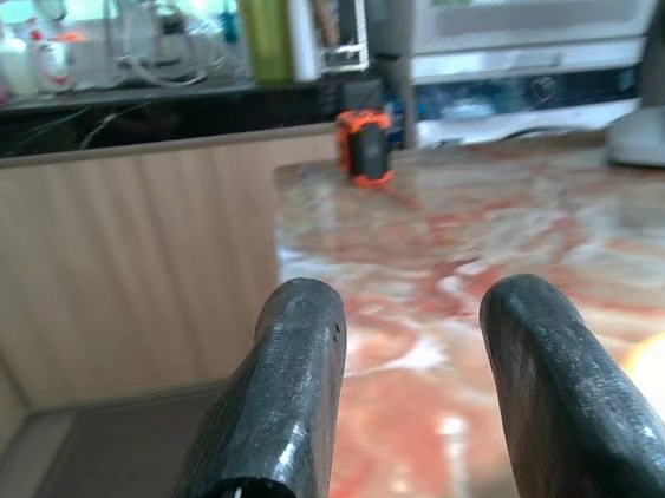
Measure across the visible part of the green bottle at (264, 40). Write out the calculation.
Actual size ≈ 8.5 cm
Edges: (247, 42), (289, 38)
Apparent size = √((289 − 247)² + (42 − 38)²) = 42 px
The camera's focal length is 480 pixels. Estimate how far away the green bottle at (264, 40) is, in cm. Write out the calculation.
Distance = focal length × actual size / apparent size = 480 × 8.5 / 42 = 97.1 cm
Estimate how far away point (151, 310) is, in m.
1.105
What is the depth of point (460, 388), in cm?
27.6
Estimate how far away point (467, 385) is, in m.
0.277
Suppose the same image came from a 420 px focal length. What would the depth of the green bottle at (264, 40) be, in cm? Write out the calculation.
Distance = focal length × actual size / apparent size = 420 × 8.5 / 42 = 85.0 cm
